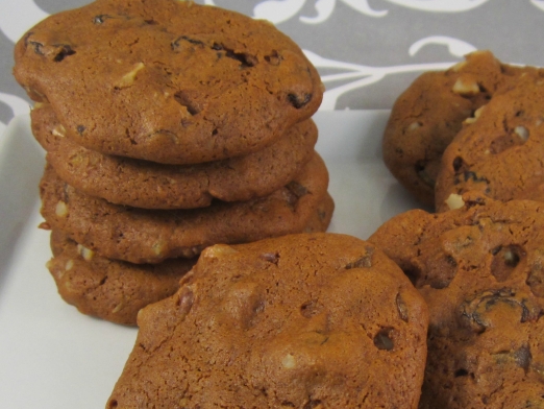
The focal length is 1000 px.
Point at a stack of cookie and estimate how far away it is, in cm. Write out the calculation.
Position in the image: (165, 141)
Edge pixels: (74, 304), (240, 16)
Size in pixels = √((240 - 74)² + (304 - 16)²) = 332 px
Physical size ≈ 8.0 cm
Depth = focal length · physical size / size in pixels = 1000 · 8.0 / 332 = 24.1 cm
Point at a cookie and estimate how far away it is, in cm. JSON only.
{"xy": [275, 378], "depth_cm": 20.9}
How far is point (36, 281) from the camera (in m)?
0.27
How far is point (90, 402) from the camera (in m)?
0.24
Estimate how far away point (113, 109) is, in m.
0.23
